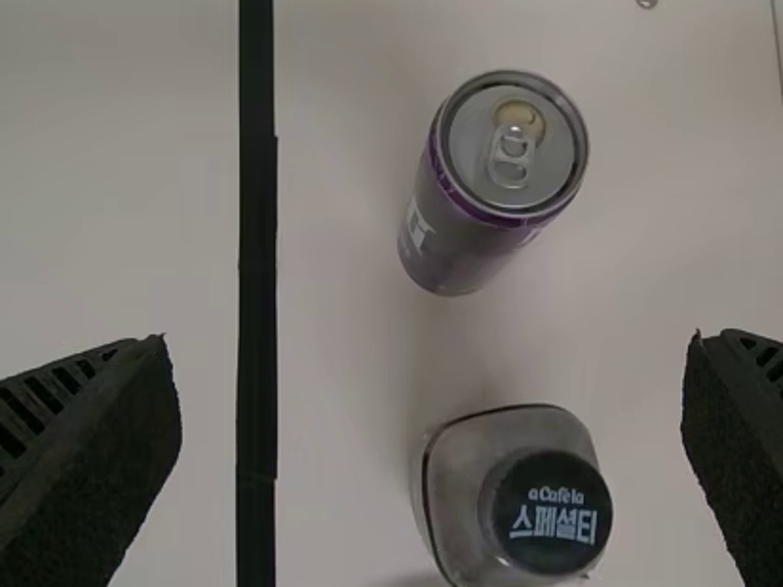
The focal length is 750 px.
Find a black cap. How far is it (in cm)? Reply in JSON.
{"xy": [552, 508], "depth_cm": 22.7}
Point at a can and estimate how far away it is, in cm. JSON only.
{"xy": [506, 154], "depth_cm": 25.8}
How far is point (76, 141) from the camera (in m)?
0.377
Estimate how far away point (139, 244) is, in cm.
37.5
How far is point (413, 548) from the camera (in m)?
0.376
